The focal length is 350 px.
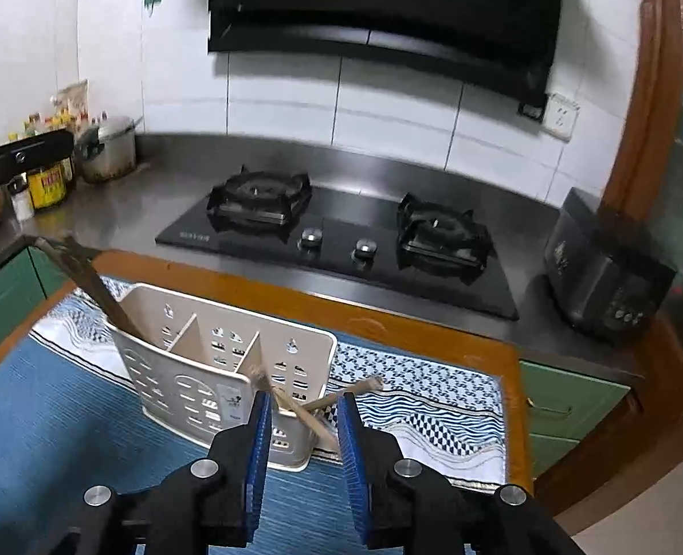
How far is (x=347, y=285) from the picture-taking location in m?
0.63

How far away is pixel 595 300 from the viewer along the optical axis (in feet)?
1.89

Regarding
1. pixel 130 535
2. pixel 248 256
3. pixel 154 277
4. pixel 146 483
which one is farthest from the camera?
pixel 248 256

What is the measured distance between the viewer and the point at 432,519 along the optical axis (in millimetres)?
60

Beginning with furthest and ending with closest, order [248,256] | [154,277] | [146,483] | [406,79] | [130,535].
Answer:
[406,79] > [248,256] > [154,277] > [146,483] > [130,535]

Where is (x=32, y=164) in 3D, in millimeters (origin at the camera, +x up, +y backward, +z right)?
(65, -124, -156)

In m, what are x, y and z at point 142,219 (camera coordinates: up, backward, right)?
(0.151, -0.743, -0.468)

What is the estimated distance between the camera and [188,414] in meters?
0.28

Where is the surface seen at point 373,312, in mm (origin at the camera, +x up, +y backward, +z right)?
(-55, -550, 50)

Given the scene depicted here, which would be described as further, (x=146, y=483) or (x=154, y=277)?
(x=154, y=277)

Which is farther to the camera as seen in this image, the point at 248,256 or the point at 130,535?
the point at 248,256

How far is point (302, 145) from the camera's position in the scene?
38.01 inches

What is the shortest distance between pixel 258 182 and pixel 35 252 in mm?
642

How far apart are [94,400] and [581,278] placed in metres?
0.84

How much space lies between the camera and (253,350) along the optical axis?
28.5 cm

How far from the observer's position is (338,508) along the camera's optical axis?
0.28 metres

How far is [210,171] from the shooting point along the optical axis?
102.8cm

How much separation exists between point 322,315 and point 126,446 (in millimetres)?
330

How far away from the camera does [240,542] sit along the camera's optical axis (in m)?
0.06

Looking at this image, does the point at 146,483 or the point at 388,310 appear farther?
the point at 388,310

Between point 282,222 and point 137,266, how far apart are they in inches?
13.16

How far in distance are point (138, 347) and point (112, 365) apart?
0.19m

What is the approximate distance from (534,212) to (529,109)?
1.002 feet
